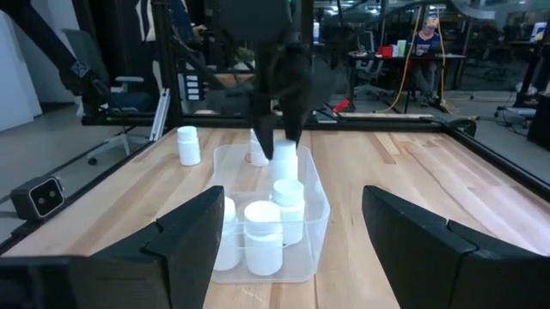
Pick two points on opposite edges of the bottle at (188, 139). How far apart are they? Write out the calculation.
True size ≈ 7.6 cm
Edge pixels: (187, 126), (190, 165)
Size in pixels = √((190 − 187)² + (165 − 126)²) = 39 px
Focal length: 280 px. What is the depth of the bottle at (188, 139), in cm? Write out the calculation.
Distance from the camera = focal length × true size ÷ size in pixels = 280 × 7.6 ÷ 39 = 54.6 cm
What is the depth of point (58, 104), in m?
3.727
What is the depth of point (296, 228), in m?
0.253
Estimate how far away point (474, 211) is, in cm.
39.3
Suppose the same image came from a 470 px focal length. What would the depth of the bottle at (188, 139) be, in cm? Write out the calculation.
Distance from the camera = focal length × true size ÷ size in pixels = 470 × 7.6 ÷ 39 = 91.6 cm
